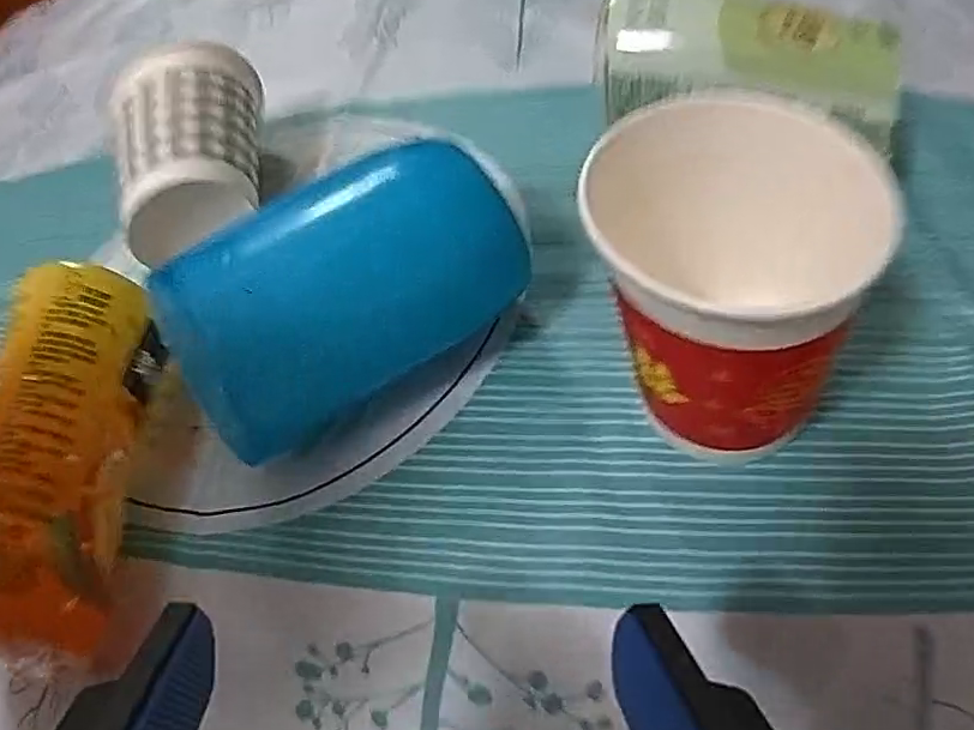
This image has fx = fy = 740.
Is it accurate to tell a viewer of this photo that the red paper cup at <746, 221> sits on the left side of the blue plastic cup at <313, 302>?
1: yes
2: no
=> 2
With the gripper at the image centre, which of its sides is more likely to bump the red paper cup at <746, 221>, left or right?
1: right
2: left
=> 1
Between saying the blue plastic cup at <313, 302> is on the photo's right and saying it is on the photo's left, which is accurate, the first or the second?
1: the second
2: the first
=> 1
